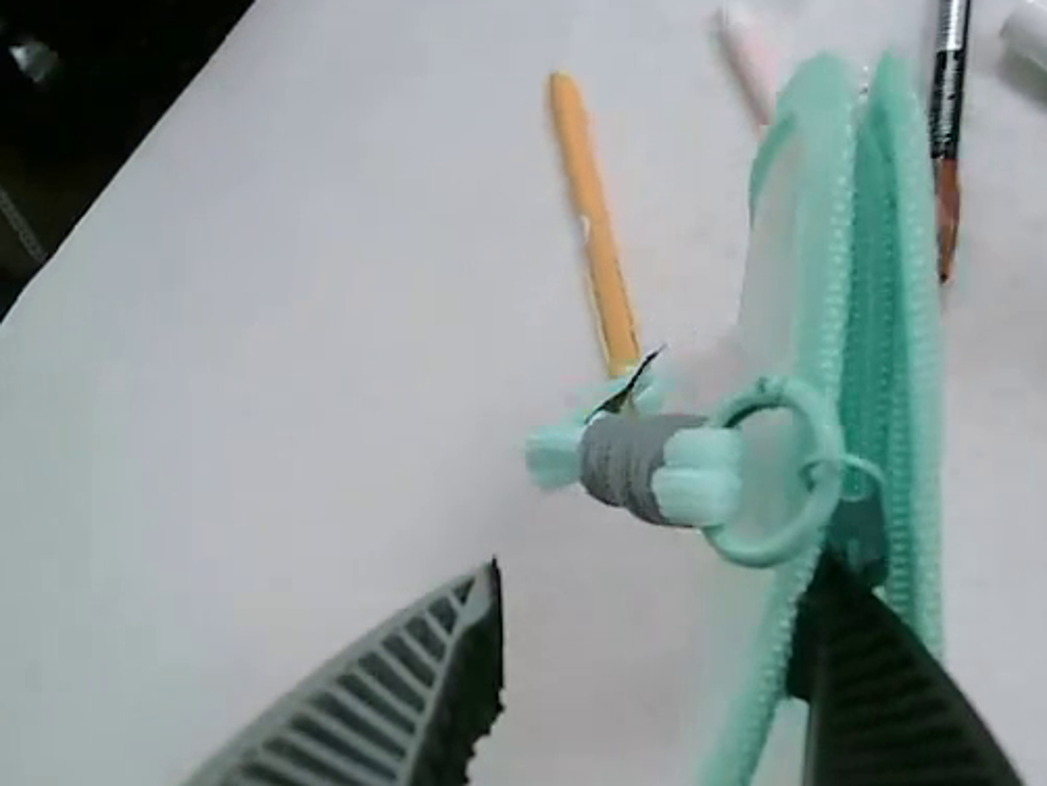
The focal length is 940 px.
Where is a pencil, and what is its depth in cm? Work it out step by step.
Position in the image: (566, 101)
Endpoints: (561, 74), (626, 369)
Apparent size = √((626 - 561)² + (369 - 74)²) = 302 px
Actual size ≈ 10.5 cm
Depth = focal length × actual size / apparent size = 940 × 10.5 / 302 = 32.7 cm
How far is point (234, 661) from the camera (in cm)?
35.8
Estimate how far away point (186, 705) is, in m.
0.364
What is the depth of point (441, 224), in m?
0.339
